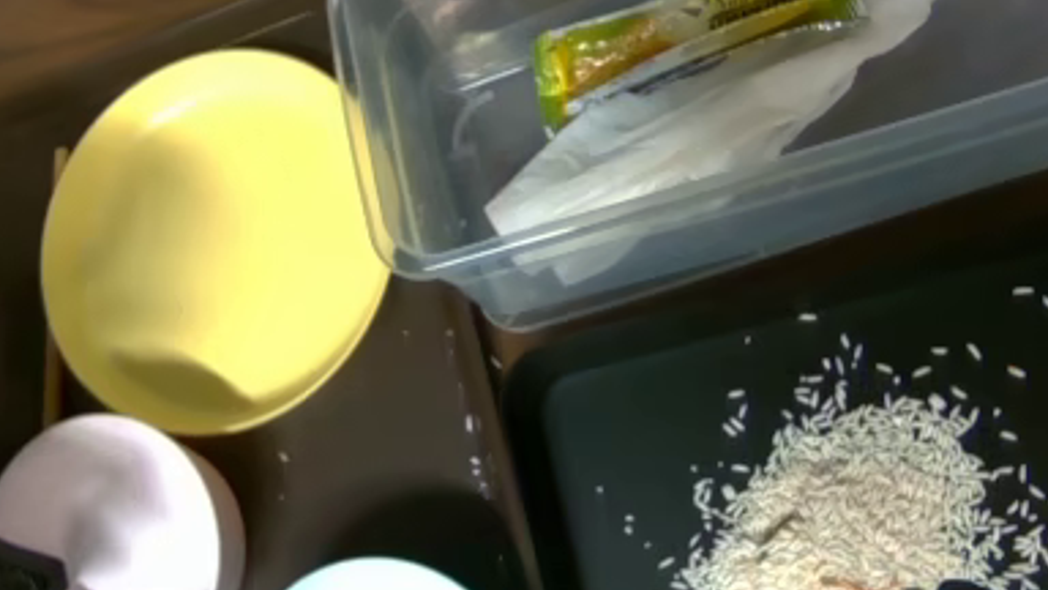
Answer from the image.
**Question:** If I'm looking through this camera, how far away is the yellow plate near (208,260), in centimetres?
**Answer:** 43.4

